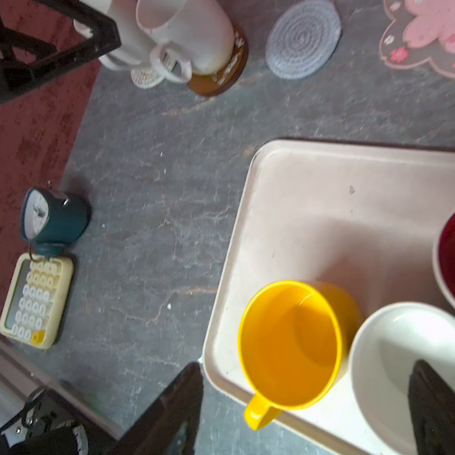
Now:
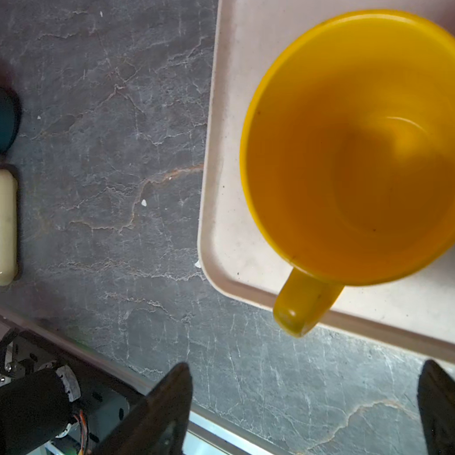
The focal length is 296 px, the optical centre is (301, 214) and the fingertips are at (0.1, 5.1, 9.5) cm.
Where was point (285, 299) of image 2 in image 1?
[251, 407]
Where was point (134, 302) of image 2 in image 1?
[146, 381]
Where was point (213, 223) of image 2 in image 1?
[216, 334]
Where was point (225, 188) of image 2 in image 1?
[228, 310]
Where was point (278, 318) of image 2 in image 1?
[246, 418]
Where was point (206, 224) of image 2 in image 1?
[211, 333]
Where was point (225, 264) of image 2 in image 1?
[219, 365]
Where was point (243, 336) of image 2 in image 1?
[224, 421]
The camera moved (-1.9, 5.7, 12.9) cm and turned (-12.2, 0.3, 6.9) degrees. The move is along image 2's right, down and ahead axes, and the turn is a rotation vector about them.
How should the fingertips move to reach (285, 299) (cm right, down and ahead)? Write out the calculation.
In image 1: (251, 407)
Lens distortion: small, but non-square pixels can throw off triangulation
Depth ~ 12.1 cm
Right of the camera ~ -0.7 cm
Down from the camera ~ 3.2 cm
Offset = (right, down, depth) - fingertips = (-0.7, 3.2, 12.1) - (0.1, 5.1, 9.5) = (-0.8, -1.9, 2.6) cm
Between the fingers? no
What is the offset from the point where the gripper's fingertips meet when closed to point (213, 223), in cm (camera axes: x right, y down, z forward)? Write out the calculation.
In image 1: (216, 334)
Lens distortion: small, but non-square pixels can throw off triangulation
Depth ~ 23.5 cm
Right of the camera = (x - centre x) * depth / focal length = (213 - 301) * 23.5 / 296 = -7.0 cm
Down from the camera = (y - centre y) * depth / focal length = (223 - 214) * 23.5 / 296 = 0.7 cm
Offset = (right, down, depth) - fingertips = (-7.0, 0.7, 23.5) - (0.1, 5.1, 9.5) = (-7.1, -4.4, 14.0) cm
Between the fingers? no
